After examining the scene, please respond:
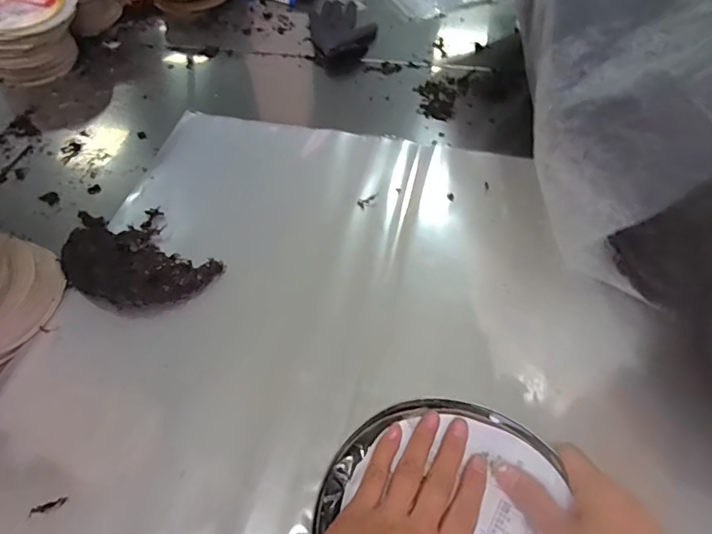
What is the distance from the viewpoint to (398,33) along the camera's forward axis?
2.903 ft

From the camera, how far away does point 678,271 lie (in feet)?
1.693

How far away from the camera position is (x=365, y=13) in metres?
0.918

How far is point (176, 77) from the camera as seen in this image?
2.617ft

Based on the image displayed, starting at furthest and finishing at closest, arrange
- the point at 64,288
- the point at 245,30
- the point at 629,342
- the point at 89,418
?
the point at 245,30
the point at 629,342
the point at 64,288
the point at 89,418

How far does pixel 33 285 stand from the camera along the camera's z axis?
501mm

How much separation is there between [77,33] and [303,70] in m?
0.428

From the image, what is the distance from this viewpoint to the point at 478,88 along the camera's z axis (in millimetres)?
799

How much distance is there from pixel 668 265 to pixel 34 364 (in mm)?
647

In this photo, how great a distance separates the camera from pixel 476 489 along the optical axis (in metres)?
0.363

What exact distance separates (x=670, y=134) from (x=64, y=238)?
63.0 centimetres

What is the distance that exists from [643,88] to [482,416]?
28.9cm

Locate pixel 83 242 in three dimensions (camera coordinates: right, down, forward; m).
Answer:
(-0.335, -0.031, 0.576)

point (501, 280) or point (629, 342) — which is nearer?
point (629, 342)

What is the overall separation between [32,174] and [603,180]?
0.704 meters

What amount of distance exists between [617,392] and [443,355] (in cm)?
20.0

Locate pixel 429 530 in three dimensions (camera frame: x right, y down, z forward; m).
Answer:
(0.045, 0.167, 0.330)

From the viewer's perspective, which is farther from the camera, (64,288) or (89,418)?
(64,288)

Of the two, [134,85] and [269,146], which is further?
[134,85]

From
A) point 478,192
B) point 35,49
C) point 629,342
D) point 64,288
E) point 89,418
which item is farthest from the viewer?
point 35,49

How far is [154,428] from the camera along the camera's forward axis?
0.458 metres

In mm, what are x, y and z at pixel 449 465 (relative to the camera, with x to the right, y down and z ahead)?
(65, 141, 369)

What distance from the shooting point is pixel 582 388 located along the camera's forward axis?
62.0cm
